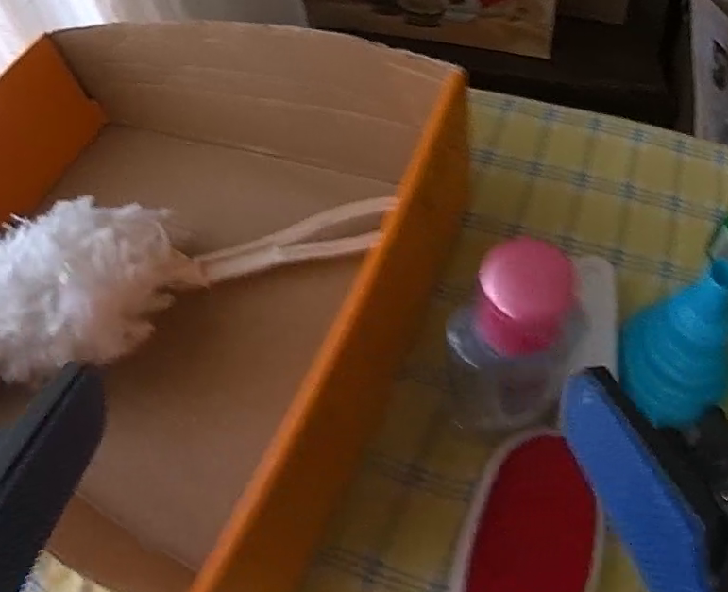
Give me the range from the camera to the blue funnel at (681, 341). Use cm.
22.2
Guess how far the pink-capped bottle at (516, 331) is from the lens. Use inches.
6.4
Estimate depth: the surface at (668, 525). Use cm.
7.3
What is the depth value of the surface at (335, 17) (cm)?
66.7
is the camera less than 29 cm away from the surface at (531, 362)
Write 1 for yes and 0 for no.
1
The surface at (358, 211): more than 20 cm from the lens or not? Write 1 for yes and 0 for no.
1
